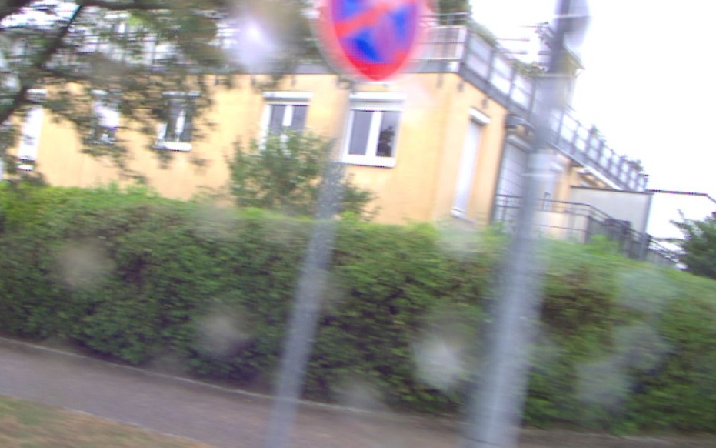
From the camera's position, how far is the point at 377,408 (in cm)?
909

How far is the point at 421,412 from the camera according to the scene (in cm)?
912

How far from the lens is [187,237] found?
980 centimetres

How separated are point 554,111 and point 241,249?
690cm

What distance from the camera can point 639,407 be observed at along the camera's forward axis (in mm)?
9134

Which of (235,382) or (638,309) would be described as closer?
(638,309)

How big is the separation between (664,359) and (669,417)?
0.76m

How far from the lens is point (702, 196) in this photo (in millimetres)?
39773

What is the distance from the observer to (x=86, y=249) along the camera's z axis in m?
10.3

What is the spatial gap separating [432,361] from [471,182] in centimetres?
860

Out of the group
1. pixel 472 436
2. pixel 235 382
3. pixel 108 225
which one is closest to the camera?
pixel 472 436

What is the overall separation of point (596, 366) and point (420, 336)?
193cm

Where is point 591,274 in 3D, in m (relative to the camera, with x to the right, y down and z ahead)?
(2.61, 0.57, 9.03)

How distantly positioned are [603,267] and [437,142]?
21.7 feet

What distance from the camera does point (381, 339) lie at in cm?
917

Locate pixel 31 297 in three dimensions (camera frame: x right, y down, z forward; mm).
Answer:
(-4900, 1040, 10838)

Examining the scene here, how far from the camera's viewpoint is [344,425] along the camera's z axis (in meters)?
8.10

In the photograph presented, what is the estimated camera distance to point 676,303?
9.08m

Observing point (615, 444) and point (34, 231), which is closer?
point (615, 444)

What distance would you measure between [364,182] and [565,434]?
813cm

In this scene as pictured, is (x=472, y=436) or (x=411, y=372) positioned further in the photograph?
(x=411, y=372)

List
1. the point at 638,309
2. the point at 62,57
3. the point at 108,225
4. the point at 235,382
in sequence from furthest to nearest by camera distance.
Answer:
the point at 108,225, the point at 235,382, the point at 638,309, the point at 62,57

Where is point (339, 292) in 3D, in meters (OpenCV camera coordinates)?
(-0.24, 0.81, 9.19)
